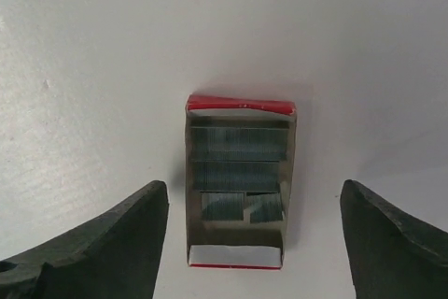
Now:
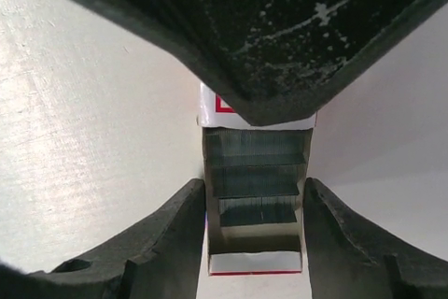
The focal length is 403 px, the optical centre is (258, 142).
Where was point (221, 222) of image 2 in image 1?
moved
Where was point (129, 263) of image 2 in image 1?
on the gripper
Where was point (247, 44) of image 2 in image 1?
moved
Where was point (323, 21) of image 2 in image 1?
moved
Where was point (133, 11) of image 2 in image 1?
moved
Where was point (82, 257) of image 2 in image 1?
on the gripper
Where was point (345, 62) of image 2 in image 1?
moved
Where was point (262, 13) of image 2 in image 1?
moved
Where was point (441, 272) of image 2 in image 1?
on the gripper
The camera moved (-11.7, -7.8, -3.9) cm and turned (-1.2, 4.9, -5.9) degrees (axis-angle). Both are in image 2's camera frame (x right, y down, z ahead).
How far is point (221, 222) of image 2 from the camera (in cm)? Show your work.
Same point in image 1: it moved, so can't triangulate
Depth ≈ 14.7 cm
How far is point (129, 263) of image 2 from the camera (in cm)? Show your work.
Same point in image 1: it moves with the camera, so can't triangulate
Depth ≈ 7.5 cm
